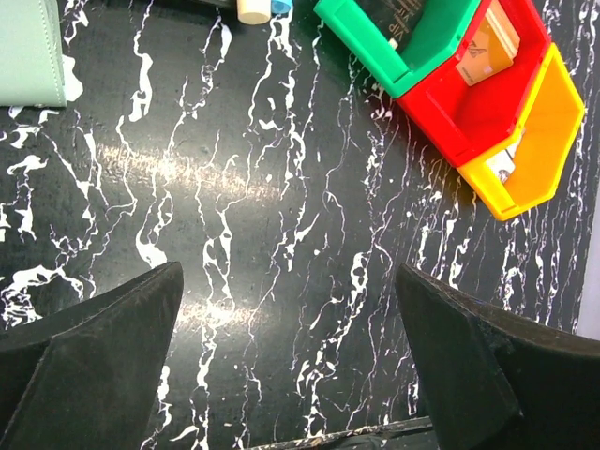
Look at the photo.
Quick sanity check: the spot at pixel (x=537, y=153) more than 30 cm out from the camera?
a. No
b. Yes

b

Between the spot at pixel (x=26, y=54) and the spot at pixel (x=427, y=242), which is further from where the shot was taken?
a. the spot at pixel (x=26, y=54)
b. the spot at pixel (x=427, y=242)

b

Give an estimate of the distance between the spot at pixel (x=26, y=54) and the spot at pixel (x=527, y=420).
a. 93 cm
b. 30 cm
c. 53 cm

b

Length of the straight line joining the spot at pixel (x=387, y=115) and the spot at pixel (x=34, y=246)?
a. 76 cm
b. 35 cm

b

Judging by depth only, is the spot at pixel (x=527, y=420) nearer to the viewer than the spot at pixel (x=574, y=264)?
a. No
b. Yes

b

How far back from the lens is the spot at pixel (x=34, y=246)?
a. 41 cm
b. 25 cm

b

For the log: distance between the spot at pixel (x=427, y=242) and the spot at pixel (x=574, y=264)?
a. 41 cm
b. 21 cm
c. 5 cm
d. 10 cm

a

Work out how far the spot at pixel (x=387, y=115) is from the camera's viewpoint.
a. 21 cm
b. 41 cm

b

